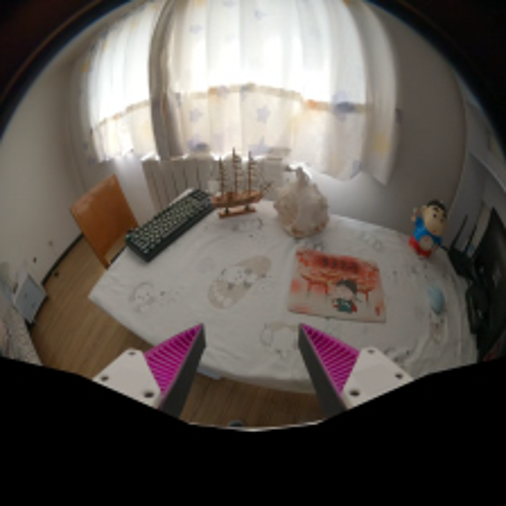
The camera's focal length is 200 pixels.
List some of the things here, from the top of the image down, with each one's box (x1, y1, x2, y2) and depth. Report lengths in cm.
1. wooden model ship: [210, 149, 273, 217]; 62.3 cm
2. white radiator: [142, 156, 289, 212]; 99.4 cm
3. white conch shell: [273, 167, 330, 237]; 55.7 cm
4. wooden chair: [70, 174, 138, 269]; 80.1 cm
5. black computer keyboard: [127, 190, 215, 262]; 52.9 cm
6. cartoon boy figurine: [332, 280, 357, 314]; 46.0 cm

